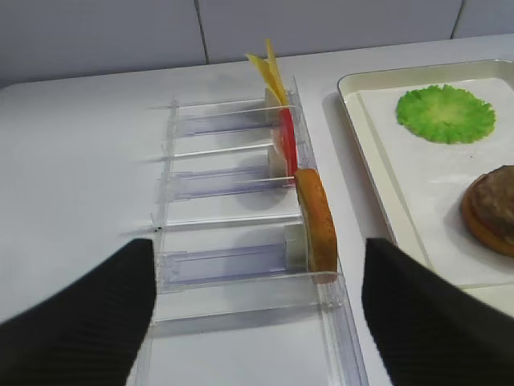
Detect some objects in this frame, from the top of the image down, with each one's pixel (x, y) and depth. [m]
- yellow toy cheese slice: [262, 65], 0.491 m
- yellow toy cheese slice: [280, 91], 0.480 m
- green toy lettuce: [448, 114], 0.504 m
- white tray: [419, 184], 0.431 m
- brown toy bun: [486, 205], 0.362 m
- brown toy bun: [321, 236], 0.298 m
- clear acrylic rack: [238, 302], 0.356 m

